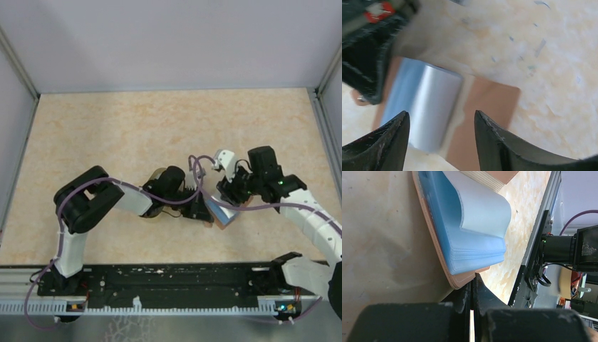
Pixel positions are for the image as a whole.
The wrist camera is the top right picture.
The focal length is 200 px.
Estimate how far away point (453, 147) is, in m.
0.241
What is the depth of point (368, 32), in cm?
15.2
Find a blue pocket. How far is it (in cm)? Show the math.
Location: (427, 105)
Opposite edges: (389, 94), (451, 116)
Size in the image = √((451 − 389)² + (116 − 94)²) = 66 px
Actual size ≈ 7.8 cm
Distance from the camera = focal length × actual size / size in the image = 200 × 7.8 / 66 = 23.6 cm
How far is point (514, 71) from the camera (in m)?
0.250
